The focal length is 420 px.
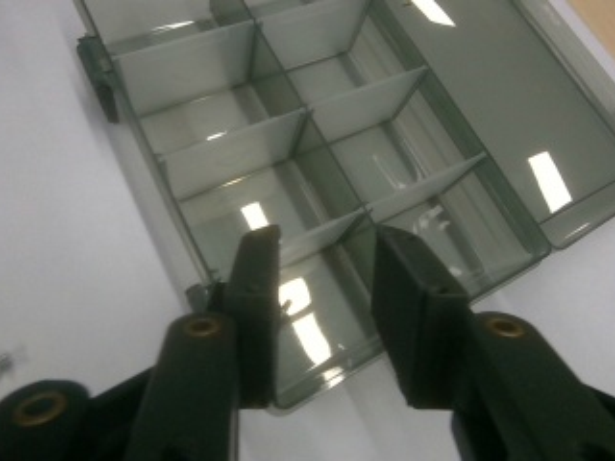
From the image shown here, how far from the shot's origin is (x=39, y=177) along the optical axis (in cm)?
17.8

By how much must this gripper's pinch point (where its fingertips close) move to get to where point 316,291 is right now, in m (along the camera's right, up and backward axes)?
(0.000, -0.021, -0.075)

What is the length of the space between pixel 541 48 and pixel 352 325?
21.7cm

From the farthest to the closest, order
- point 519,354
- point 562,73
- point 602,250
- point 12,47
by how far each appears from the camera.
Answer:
point 562,73 → point 602,250 → point 12,47 → point 519,354

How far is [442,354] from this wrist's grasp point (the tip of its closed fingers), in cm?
4.6

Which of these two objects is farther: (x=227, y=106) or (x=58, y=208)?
(x=227, y=106)

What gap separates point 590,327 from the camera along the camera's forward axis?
0.705 feet

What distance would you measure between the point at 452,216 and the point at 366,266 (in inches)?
2.29

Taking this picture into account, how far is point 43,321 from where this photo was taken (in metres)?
0.161

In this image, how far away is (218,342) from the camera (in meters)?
0.065

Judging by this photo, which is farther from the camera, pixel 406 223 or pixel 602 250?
pixel 602 250

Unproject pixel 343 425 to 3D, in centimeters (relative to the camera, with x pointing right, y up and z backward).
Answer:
(1.5, -8.1, -17.3)

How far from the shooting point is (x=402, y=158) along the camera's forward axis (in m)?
0.220

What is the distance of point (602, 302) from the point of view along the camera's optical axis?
0.221 m

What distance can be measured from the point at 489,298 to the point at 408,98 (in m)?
0.106

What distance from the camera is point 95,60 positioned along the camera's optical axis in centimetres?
16.4

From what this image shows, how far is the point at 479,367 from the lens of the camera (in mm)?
65

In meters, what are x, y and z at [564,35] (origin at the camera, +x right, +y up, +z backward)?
(0.162, 0.124, -0.270)

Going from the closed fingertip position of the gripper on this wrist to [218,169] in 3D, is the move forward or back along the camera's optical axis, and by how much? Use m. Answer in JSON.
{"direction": "forward", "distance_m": 0.064}

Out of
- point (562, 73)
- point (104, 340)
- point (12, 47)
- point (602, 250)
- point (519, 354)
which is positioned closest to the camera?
point (519, 354)

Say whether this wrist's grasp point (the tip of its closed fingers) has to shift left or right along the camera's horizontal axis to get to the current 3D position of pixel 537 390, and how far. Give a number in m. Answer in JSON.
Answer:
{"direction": "right", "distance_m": 0.026}

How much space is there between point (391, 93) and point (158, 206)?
119 millimetres

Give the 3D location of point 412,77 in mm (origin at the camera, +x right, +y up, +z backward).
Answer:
(48, 70, -194)

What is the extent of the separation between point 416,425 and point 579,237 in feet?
0.448

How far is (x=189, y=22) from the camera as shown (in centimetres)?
21.9

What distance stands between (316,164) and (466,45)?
5.47 inches
